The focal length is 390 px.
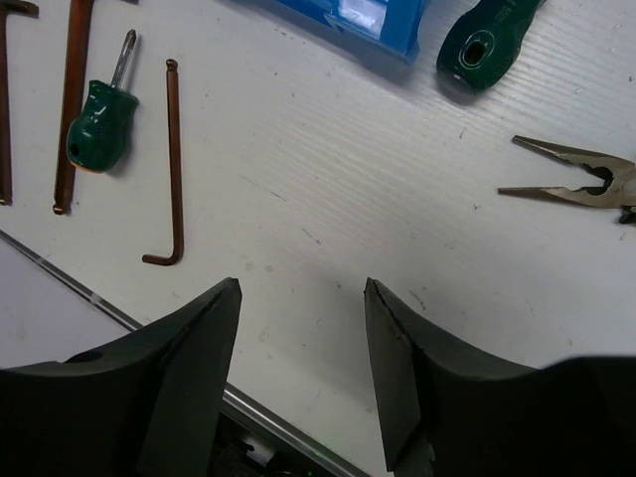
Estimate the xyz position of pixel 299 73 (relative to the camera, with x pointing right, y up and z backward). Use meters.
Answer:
(-0.011, 0.103, -0.233)

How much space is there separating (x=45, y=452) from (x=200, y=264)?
247 millimetres

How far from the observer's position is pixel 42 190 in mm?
319

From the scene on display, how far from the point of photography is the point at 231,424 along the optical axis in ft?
1.029

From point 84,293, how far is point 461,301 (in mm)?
303

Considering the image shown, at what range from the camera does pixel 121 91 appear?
26.0 cm

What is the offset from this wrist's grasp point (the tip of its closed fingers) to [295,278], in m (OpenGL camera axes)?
(-0.009, -0.007, -0.119)

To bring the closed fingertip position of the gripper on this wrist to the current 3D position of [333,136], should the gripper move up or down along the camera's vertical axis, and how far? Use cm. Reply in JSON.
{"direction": "up", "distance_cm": 8.2}

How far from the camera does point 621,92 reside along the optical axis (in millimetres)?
190

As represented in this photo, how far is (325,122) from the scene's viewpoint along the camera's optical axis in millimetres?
236

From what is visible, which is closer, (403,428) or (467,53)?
(403,428)

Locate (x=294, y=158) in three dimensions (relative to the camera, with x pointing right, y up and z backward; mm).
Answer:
(-15, 55, -248)

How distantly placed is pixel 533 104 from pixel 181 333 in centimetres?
20.5

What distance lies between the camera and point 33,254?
33.9 centimetres

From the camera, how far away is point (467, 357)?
77 mm

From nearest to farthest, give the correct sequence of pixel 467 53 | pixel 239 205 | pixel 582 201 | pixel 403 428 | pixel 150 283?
pixel 403 428 → pixel 467 53 → pixel 582 201 → pixel 239 205 → pixel 150 283

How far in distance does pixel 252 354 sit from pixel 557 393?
277mm

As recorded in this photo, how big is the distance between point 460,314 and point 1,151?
1.238 ft

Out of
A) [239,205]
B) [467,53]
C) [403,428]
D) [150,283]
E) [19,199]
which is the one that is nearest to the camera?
[403,428]

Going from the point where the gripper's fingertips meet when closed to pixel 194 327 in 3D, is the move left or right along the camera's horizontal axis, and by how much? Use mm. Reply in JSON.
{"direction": "left", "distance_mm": 24}

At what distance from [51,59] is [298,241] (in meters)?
0.229

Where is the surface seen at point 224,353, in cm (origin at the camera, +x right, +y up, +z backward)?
(-3.0, -3.5, -12.5)

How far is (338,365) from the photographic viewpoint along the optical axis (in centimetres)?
27.6

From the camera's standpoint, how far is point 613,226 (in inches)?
8.04

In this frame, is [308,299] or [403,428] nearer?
[403,428]

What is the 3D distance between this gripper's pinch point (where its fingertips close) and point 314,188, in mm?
112

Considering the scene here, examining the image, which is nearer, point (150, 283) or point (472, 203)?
point (472, 203)
